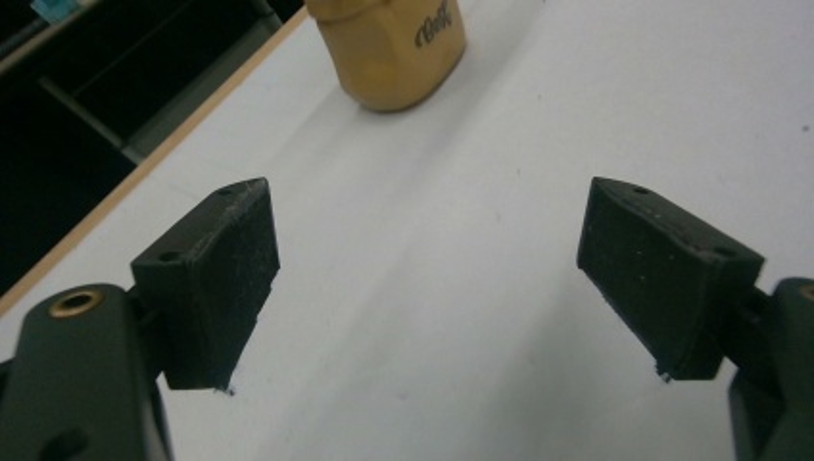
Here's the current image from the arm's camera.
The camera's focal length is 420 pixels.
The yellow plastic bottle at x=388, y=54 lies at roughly 0.219 metres from the camera.
